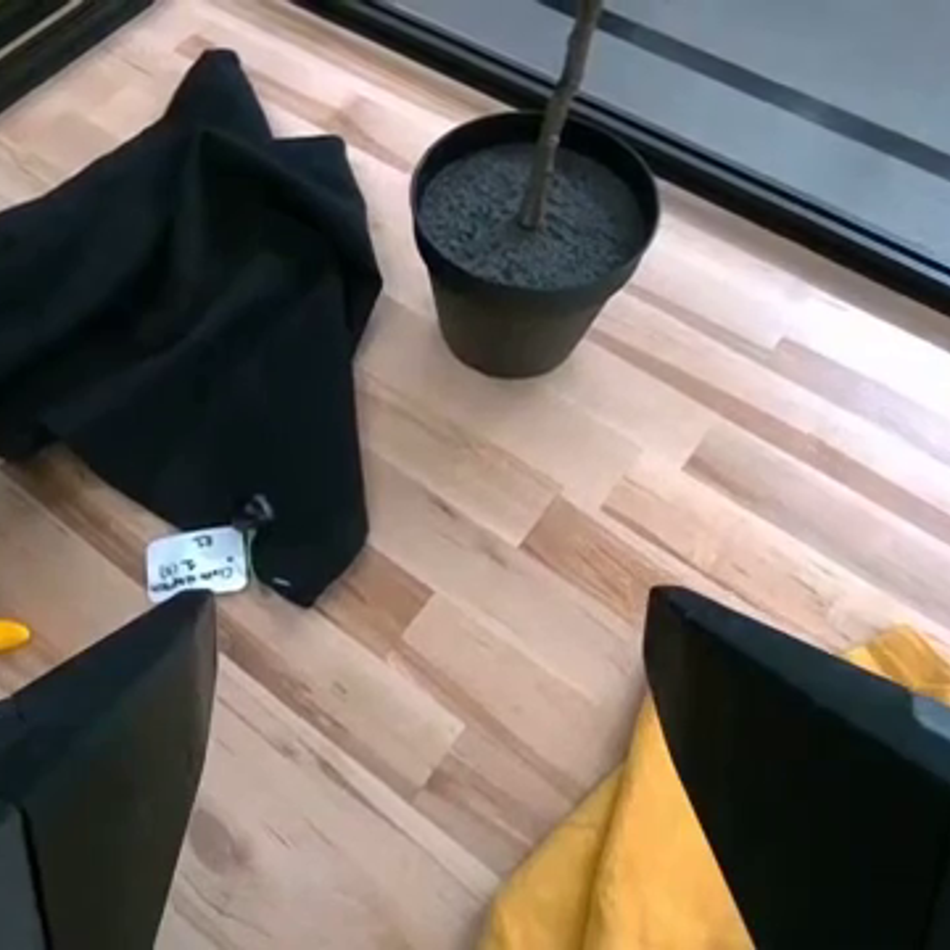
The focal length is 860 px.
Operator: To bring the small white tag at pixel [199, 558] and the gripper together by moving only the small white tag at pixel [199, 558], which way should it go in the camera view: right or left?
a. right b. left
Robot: a
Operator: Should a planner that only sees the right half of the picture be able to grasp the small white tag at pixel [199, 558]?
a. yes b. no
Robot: b
